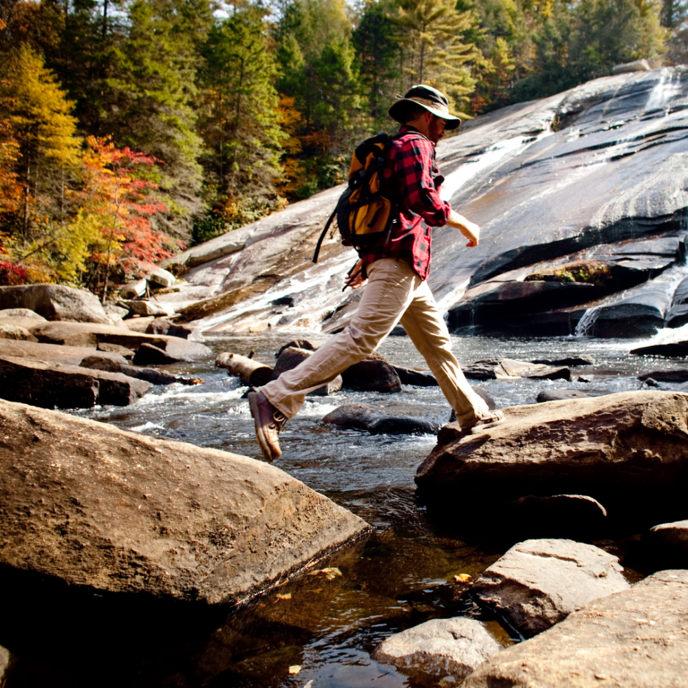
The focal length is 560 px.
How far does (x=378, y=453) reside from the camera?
4.82m

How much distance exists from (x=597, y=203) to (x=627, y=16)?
108ft

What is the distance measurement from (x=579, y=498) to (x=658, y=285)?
12.5 meters

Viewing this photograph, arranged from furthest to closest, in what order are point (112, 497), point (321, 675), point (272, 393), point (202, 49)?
point (202, 49), point (272, 393), point (112, 497), point (321, 675)

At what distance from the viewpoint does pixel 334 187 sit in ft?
117

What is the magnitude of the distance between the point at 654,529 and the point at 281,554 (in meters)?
1.81

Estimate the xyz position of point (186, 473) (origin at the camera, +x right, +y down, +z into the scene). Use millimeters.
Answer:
(-748, 611, 2648)

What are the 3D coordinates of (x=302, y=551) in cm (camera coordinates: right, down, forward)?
(-20, 102, 275)

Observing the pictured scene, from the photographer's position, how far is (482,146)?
3031 centimetres

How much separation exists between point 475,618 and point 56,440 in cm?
194

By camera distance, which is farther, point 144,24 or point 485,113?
point 485,113

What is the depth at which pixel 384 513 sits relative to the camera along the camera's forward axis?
136 inches

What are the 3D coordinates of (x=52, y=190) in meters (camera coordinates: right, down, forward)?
(-11.03, -5.80, 21.17)

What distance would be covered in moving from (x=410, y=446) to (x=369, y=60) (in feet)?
144

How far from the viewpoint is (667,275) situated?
45.8ft

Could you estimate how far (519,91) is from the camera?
44.8 metres

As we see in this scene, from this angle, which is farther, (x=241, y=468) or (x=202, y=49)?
(x=202, y=49)

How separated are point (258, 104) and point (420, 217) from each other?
3323 centimetres

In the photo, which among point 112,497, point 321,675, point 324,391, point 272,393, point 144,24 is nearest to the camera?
point 321,675

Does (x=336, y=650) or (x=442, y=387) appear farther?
(x=442, y=387)

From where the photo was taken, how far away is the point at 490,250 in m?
17.4

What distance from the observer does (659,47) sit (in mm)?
46812

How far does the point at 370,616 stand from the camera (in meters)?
2.33
